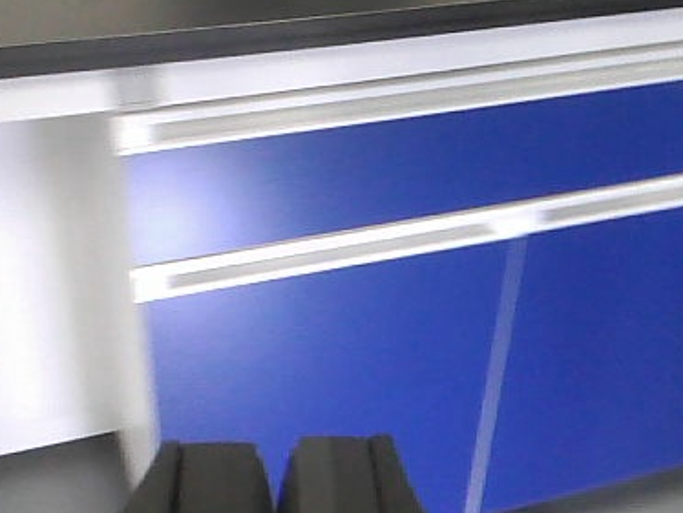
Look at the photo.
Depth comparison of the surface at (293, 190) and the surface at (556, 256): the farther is the surface at (556, 256).
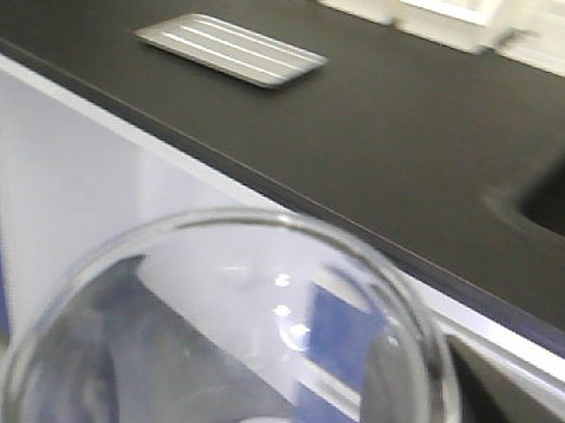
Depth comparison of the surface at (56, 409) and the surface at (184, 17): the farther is the surface at (184, 17).
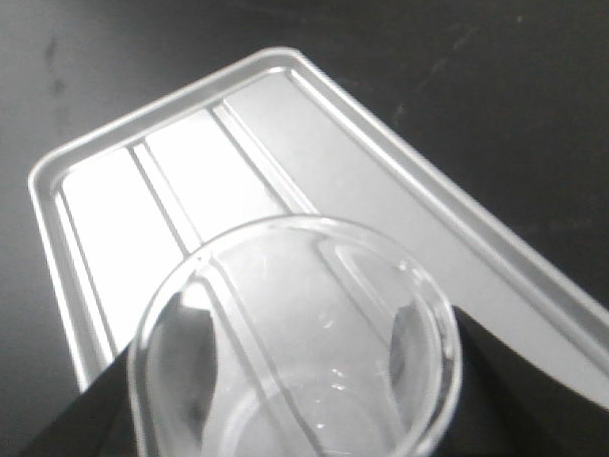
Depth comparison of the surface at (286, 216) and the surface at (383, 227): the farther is the surface at (383, 227).
